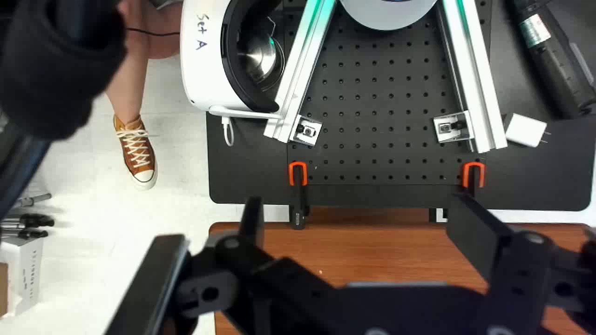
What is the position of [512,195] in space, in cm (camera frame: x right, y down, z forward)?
(33.6, 4.1, 53.8)

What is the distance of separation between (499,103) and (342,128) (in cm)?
24.0

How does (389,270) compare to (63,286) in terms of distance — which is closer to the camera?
(389,270)

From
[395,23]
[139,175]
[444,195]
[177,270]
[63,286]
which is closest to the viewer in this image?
[177,270]

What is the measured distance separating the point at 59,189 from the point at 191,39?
139.1 centimetres

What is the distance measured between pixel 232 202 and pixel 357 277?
0.249 metres

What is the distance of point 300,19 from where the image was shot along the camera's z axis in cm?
53.8

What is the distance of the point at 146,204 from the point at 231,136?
1047 millimetres

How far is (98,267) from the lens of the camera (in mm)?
1522

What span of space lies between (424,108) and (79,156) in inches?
57.80

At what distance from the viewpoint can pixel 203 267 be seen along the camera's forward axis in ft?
0.360

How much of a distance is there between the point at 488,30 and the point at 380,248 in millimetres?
372

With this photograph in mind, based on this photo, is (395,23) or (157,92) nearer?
(395,23)

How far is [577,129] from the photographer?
513 millimetres

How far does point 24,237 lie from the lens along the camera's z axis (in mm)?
1450

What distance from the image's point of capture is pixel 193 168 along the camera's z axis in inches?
55.66

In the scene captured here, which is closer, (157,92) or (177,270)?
(177,270)

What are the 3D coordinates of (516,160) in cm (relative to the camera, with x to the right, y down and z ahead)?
(33.7, -1.3, 53.1)

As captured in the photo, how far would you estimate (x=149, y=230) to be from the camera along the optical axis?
4.833 feet

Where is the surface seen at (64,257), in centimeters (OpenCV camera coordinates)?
(-105.6, 40.1, 153.6)

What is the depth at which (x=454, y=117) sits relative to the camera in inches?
20.86

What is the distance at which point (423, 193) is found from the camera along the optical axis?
55.3 centimetres

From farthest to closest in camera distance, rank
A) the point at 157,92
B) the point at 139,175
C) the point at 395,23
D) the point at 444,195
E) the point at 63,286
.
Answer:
the point at 63,286, the point at 157,92, the point at 139,175, the point at 444,195, the point at 395,23
